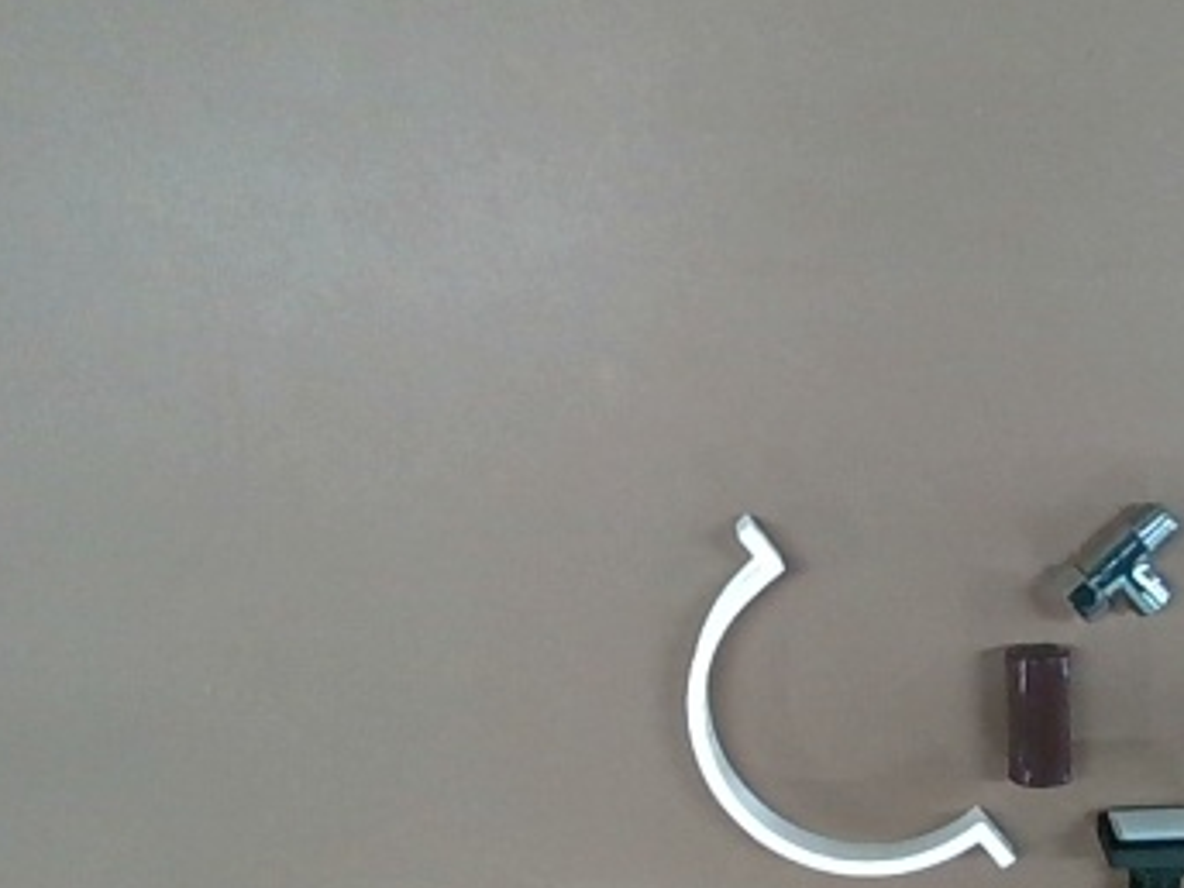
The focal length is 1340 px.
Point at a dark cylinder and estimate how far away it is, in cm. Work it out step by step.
Position in the image: (1037, 669)
Edge pixels: (1039, 645), (1039, 786)
Size in the image = 786 - 645 = 141 px
Physical size ≈ 6.4 cm
Distance from the camera = focal length · physical size / size in the image = 1340 · 6.4 / 141 = 60.8 cm
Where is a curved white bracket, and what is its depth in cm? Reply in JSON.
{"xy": [838, 858], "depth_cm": 62.0}
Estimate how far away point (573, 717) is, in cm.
62.9
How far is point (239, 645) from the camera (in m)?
0.625
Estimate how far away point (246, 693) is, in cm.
63.0
